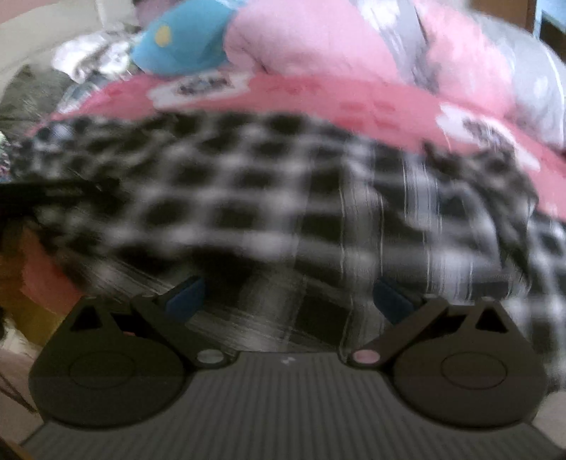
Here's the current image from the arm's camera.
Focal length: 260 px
distance from camera to pixel (368, 192)?
approximately 8.6 inches

Please identify which of pixel (352, 230) and pixel (247, 83) is nearest the camera.
pixel (352, 230)

how far away is pixel (388, 193) from the camera in this shot
approximately 8.7 inches

Guess how far pixel (343, 185) is from the lens.
approximately 8.8 inches

What distance separates pixel (137, 78) from the camera?
approximately 24.2 inches

Tell me the distance from the camera to pixel (273, 239).
approximately 7.1 inches

